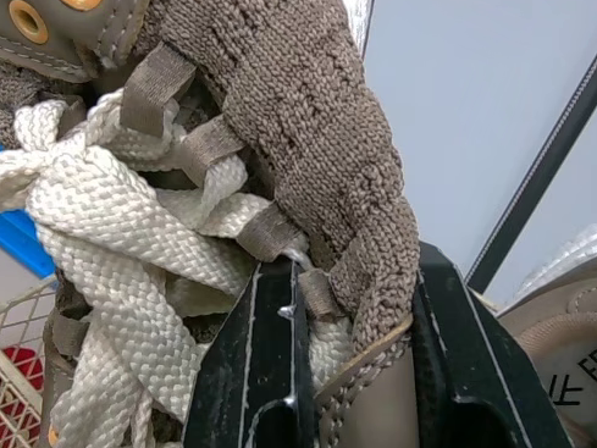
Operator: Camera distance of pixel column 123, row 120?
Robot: Close to 8.3 centimeters.
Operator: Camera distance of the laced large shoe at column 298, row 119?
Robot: Close to 7.8 centimeters.
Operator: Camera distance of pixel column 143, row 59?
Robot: Close to 8.8 centimeters.
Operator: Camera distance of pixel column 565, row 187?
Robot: Close to 66.3 centimeters.
